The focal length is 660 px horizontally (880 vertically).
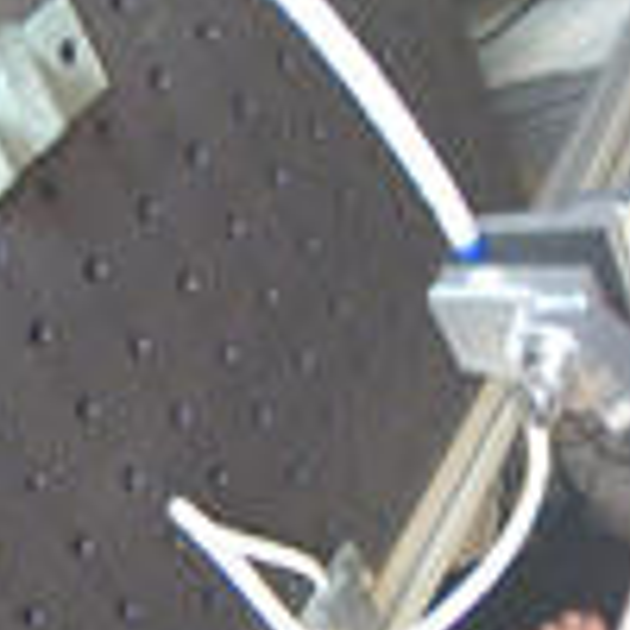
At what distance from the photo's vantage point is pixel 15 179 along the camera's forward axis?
0.19 m

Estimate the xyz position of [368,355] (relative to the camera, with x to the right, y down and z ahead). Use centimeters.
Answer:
(2.3, 1.3, 28.1)

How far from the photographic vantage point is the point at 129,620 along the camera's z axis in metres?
0.22

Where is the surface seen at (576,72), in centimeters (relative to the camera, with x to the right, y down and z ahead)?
(32.5, -22.5, 75.9)

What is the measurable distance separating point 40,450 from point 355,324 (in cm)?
13.4

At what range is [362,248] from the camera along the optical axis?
10.89 inches

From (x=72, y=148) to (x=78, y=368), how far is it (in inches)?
2.11

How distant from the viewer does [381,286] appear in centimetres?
28.4

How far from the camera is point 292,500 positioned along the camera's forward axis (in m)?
0.26

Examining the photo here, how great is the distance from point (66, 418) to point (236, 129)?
0.10 m

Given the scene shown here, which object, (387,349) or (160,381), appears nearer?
(160,381)

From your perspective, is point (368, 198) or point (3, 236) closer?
point (3, 236)

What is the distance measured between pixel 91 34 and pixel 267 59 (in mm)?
70

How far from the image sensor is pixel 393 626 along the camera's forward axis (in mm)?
311

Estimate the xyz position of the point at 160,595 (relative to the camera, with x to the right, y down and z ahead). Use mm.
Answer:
(-55, 75, 224)

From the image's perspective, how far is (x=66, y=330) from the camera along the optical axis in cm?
20.2

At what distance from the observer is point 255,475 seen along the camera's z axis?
0.25 m

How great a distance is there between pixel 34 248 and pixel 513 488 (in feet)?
1.90

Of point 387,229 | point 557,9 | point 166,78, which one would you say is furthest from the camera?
point 557,9

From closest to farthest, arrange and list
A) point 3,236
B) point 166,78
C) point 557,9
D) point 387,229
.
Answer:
point 3,236 < point 166,78 < point 387,229 < point 557,9

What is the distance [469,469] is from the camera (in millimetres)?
337

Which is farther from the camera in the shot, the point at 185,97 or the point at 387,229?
the point at 387,229

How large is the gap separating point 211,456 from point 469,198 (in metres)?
0.16
